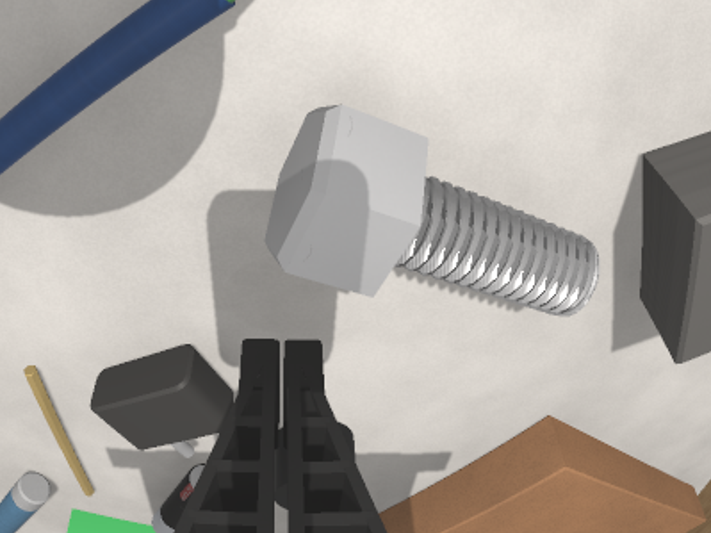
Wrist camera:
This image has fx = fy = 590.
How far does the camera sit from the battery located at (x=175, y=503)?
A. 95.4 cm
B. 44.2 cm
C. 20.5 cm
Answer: C
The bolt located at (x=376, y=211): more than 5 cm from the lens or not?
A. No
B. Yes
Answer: B
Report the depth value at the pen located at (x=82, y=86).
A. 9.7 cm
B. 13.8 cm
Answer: A
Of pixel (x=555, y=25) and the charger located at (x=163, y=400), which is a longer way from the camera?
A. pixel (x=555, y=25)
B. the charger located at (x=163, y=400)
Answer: B
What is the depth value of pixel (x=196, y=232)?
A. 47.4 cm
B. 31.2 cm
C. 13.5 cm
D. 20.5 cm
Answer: C
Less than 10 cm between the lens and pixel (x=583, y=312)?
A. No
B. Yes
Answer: A
